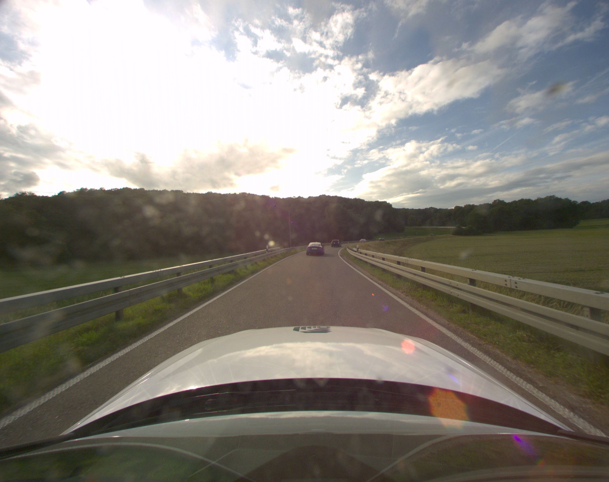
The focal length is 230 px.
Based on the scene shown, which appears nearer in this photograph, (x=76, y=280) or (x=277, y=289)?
(x=277, y=289)

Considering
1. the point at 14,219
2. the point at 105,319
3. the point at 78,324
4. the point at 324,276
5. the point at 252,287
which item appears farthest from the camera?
the point at 14,219

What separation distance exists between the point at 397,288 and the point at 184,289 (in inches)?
246

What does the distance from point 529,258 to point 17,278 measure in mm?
102078

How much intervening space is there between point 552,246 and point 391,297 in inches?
3347

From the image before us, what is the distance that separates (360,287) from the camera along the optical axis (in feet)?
25.7

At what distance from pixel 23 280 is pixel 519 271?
286ft

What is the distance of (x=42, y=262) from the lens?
75203 mm

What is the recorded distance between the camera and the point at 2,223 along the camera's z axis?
7030 centimetres

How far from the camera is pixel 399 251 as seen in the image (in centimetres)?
6899

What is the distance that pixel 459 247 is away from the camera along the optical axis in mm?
74646

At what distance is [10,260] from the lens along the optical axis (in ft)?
230

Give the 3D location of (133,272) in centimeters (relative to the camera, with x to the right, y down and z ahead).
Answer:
(-3951, 729, 5144)

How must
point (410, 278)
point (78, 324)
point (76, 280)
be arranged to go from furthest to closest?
point (76, 280), point (410, 278), point (78, 324)

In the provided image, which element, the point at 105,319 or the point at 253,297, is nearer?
the point at 105,319

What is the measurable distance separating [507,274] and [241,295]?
3987cm

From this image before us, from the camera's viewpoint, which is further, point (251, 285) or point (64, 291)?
point (64, 291)

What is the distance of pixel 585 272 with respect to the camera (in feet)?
104

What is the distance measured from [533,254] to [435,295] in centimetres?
6359

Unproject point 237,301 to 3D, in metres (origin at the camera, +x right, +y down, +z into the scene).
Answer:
(-2.01, 1.71, 6.42)

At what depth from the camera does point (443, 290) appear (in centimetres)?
504

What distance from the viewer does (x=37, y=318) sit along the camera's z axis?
304cm

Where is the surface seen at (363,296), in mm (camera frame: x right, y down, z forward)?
(1588, 1642, 6653)
